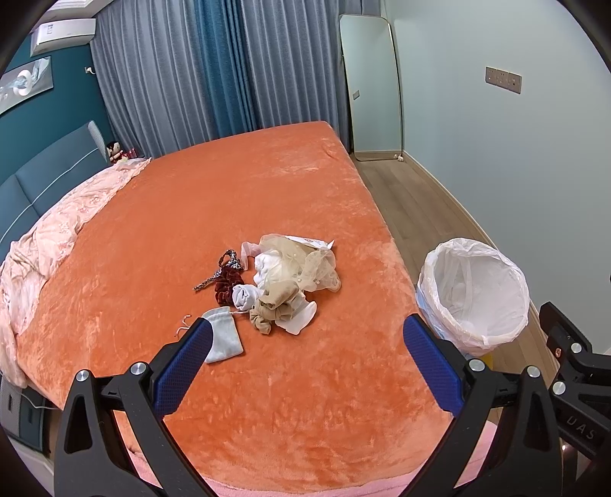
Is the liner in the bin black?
No, the bin's liner is white.

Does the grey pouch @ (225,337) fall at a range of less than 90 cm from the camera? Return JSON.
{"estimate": true}

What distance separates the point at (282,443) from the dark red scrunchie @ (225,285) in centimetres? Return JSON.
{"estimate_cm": 32.2}

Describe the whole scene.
A bedroom is seen from above a bed with an orange cover, where a small pile of fabric items lies near the middle. Curtains and a tall mirror stand at the far end, and a lined bin sits on the wooden floor to the right. Two dark gripper fingers with blue pads reach in from the bottom of the view.

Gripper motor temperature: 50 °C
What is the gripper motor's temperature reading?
50 °C

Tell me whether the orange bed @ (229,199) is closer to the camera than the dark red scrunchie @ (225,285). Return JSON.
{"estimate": false}

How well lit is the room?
Bright and evenly lit

